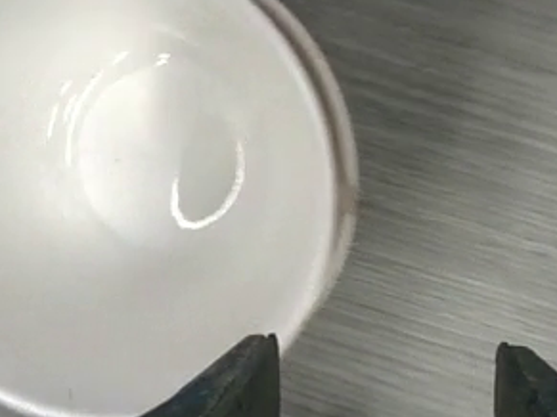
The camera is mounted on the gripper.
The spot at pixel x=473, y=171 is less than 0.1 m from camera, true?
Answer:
Nope.
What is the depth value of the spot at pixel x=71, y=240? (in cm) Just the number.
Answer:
24.3
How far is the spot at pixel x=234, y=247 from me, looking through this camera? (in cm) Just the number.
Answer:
23.7
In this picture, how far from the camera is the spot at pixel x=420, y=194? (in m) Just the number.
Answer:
0.265
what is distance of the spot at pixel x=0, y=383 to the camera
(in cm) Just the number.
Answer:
20.5
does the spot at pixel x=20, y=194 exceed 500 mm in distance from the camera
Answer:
Nope.
